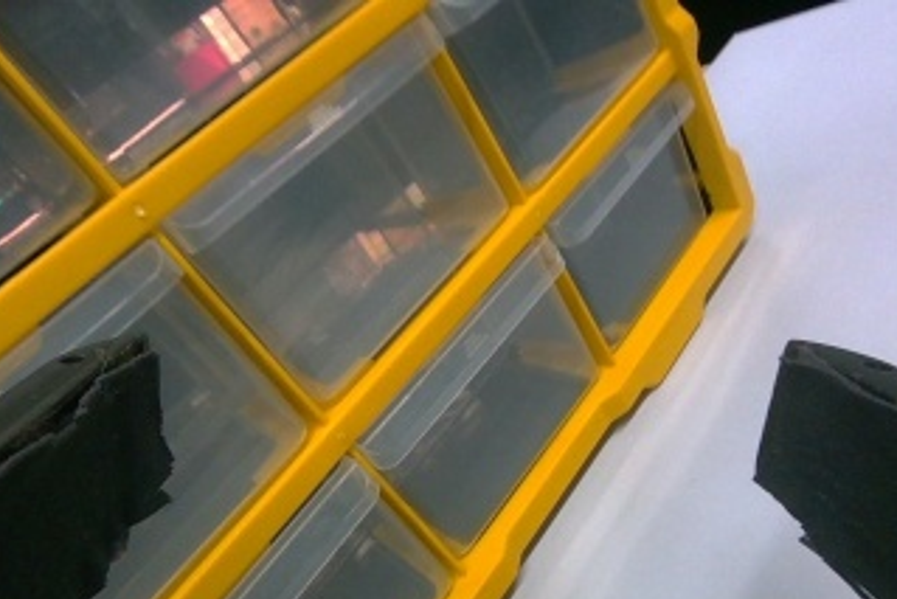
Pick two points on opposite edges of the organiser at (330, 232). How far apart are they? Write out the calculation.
Actual span ≈ 7.9 cm
Opposite edges: (289, 121), (434, 286)
Apparent span = √((434 - 289)² + (286 - 121)²) = 220 px
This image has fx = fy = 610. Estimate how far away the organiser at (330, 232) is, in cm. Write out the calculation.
Distance = focal length × actual span / apparent span = 610 × 7.9 / 220 = 21.9 cm
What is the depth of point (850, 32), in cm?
44.0
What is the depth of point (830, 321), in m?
0.271
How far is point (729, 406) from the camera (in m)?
0.268
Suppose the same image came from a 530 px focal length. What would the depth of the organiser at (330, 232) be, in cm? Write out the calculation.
Distance = focal length × actual span / apparent span = 530 × 7.9 / 220 = 19.0 cm
